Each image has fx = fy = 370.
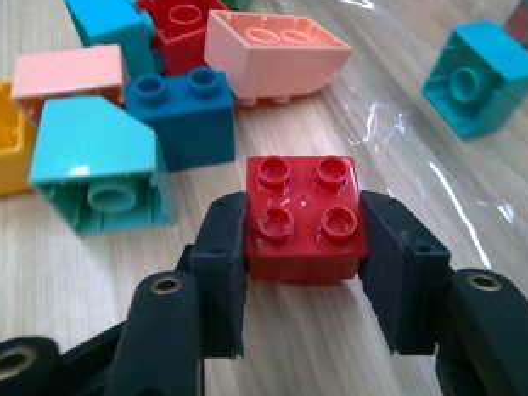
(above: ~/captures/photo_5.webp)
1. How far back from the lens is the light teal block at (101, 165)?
Around 10 centimetres.
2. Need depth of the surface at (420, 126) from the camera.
I'd say 15 centimetres.
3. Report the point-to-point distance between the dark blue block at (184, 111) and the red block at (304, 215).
Looks like 5 centimetres.
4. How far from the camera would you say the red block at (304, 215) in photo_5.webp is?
It's about 9 centimetres away.
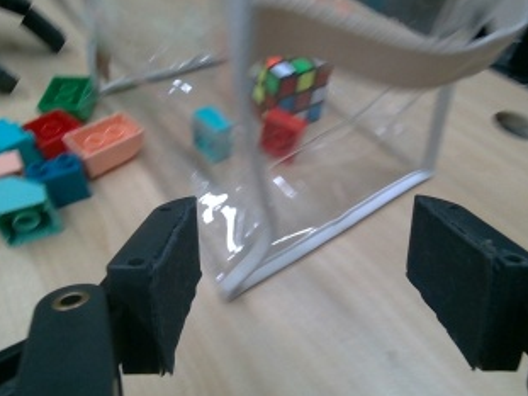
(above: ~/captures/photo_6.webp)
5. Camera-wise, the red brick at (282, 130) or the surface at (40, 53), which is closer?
The red brick at (282, 130).
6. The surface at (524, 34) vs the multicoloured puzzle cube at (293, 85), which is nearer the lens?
Should be the multicoloured puzzle cube at (293, 85).
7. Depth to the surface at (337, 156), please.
Looks like 31 centimetres.
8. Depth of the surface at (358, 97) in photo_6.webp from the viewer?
Looks like 38 centimetres.
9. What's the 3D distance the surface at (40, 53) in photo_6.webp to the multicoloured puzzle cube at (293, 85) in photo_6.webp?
It comes to 28 centimetres.
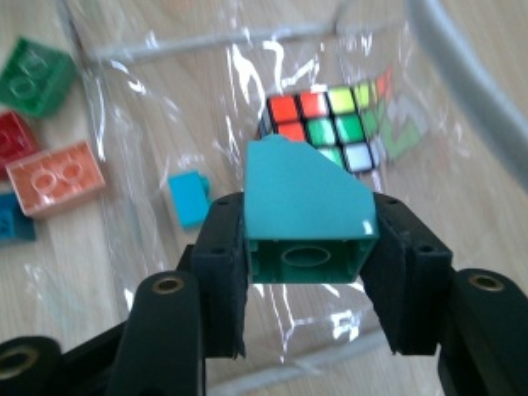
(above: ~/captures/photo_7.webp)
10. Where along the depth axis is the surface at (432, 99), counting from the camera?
30 centimetres from the camera.
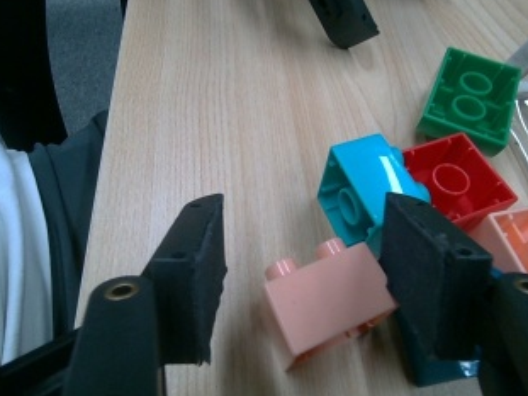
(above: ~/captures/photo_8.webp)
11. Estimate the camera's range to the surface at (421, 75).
I'd estimate 19 centimetres.
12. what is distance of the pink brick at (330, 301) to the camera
It's roughly 9 centimetres from the lens.
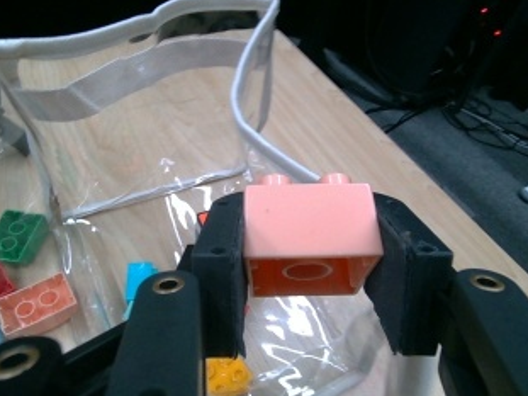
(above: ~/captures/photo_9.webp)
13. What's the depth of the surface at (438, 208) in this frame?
Looks like 44 centimetres.
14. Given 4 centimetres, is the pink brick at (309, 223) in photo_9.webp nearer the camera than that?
no
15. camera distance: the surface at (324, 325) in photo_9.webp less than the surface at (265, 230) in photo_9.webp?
no
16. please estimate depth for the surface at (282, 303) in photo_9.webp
Somewhere near 33 centimetres.
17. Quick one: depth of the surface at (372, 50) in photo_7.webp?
That's 30 centimetres.
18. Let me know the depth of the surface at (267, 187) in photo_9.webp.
I'd say 9 centimetres.
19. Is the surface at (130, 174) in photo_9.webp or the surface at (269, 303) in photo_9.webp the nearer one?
The closer one is the surface at (269, 303) in photo_9.webp.
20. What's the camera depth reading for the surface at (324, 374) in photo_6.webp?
The camera is 20 centimetres from the surface at (324, 374) in photo_6.webp.
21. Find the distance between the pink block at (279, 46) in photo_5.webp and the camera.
Depth: 12 centimetres.
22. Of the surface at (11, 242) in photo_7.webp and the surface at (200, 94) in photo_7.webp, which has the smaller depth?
The surface at (11, 242) in photo_7.webp, it seems.
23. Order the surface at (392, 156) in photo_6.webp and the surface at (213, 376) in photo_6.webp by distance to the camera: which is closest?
That would be the surface at (213, 376) in photo_6.webp.
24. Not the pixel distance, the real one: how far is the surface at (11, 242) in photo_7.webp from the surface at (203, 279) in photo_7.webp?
Roughly 20 centimetres.
